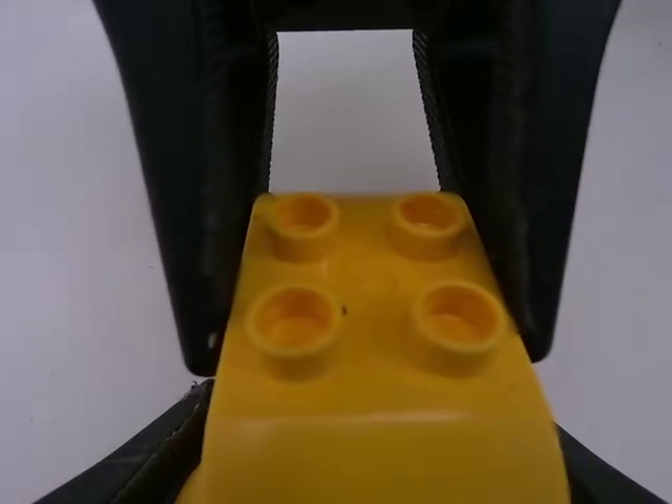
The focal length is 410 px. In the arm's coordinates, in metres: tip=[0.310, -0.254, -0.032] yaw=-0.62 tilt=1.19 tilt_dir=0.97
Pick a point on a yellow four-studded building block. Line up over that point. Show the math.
Yellow four-studded building block: pixel (378, 389)
Spot straight below the gripper: (347, 404)
Error right in the picture: about 0.006 m
Error up in the picture: about -0.019 m, ignoring height (the point only appears above the landing spot because of the viewpoint)
Picture right, in the arm's axes = (cos(yaw), sin(yaw)) = (cos(-0.62), sin(-0.62)) = (0.814, -0.581)
Picture up, in the arm's axes = (-sin(yaw), cos(yaw)) = (0.581, 0.814)
Move = error right * picture right + error up * picture up = 0.006 * (0.814, -0.581) + (-0.019) * (0.581, 0.814) = (-0.006, -0.019) m
Goal = tip + move = (0.310, -0.254) + (-0.006, -0.019) = (0.304, -0.273) m
Distance to move = sqrt((-0.006)^2 + (-0.019)^2) = 0.01992 m
Lined up to begin with (within 0.02 m)? 0.01992 < 0.02, so yes
